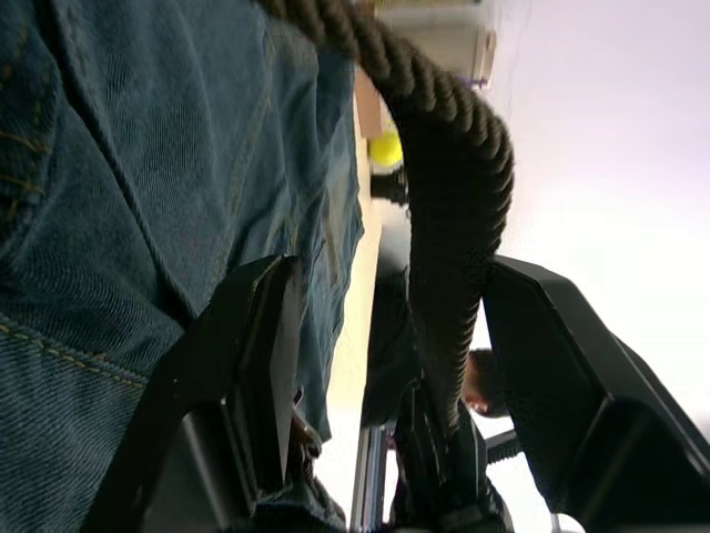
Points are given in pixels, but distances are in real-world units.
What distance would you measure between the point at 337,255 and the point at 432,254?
31.6 cm

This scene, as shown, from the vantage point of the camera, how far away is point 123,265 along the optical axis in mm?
115

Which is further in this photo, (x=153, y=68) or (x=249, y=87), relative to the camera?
(x=249, y=87)

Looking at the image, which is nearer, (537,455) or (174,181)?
(537,455)

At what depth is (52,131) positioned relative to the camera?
0.085 m

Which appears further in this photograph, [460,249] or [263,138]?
[263,138]

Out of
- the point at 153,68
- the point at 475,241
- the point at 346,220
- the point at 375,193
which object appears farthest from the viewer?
the point at 375,193

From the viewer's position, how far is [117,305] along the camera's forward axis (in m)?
0.108

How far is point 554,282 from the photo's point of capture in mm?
75

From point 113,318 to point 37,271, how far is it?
2.4 centimetres

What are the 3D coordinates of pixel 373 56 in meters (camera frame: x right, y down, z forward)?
(0.003, -0.028, 0.057)

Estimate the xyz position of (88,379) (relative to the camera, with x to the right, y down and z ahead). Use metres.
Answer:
(-0.064, 0.028, 0.104)

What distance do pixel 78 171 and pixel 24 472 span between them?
0.212ft

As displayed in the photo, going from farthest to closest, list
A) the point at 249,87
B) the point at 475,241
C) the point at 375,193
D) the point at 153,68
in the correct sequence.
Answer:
the point at 375,193 → the point at 249,87 → the point at 153,68 → the point at 475,241

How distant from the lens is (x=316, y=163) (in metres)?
0.301

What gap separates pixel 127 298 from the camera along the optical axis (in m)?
0.111

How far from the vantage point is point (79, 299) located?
99 millimetres

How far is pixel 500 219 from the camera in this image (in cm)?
7.9

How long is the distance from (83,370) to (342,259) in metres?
0.327

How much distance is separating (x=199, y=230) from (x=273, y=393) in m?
0.116

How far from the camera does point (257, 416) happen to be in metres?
0.063

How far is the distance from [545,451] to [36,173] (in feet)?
0.340

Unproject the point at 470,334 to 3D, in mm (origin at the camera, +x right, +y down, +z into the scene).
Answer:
(29, 17, 107)
